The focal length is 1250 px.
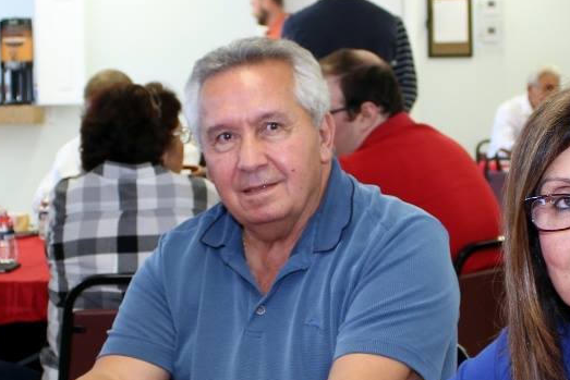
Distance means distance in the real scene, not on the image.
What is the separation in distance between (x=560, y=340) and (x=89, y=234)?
208 centimetres

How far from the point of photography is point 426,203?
4.00 metres

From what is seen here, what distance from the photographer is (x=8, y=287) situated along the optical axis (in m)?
4.06

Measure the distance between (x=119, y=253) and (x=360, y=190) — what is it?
1.37 metres

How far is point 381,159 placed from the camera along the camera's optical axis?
13.3 feet

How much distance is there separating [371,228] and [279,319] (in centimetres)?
23

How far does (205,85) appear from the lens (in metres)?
2.34

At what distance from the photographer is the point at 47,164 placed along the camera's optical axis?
407 inches

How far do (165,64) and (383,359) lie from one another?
8491mm

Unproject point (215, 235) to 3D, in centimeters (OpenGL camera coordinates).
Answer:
(-13, -9, -233)

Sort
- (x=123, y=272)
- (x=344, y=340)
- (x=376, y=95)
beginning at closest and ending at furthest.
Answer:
(x=344, y=340), (x=123, y=272), (x=376, y=95)

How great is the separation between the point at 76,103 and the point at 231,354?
8018mm

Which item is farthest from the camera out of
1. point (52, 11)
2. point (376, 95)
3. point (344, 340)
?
point (52, 11)

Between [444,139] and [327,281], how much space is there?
6.59 ft

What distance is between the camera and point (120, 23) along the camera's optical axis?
10308mm

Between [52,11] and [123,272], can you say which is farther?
[52,11]

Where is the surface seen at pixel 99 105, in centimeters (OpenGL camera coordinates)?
(-53, 24, -362)

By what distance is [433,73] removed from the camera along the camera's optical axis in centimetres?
1069

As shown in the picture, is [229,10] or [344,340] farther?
[229,10]

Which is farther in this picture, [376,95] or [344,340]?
[376,95]

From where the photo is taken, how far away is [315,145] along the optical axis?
232cm

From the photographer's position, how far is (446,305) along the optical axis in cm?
218

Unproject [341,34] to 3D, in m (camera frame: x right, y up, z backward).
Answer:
(0.24, 0.67, -5.47)
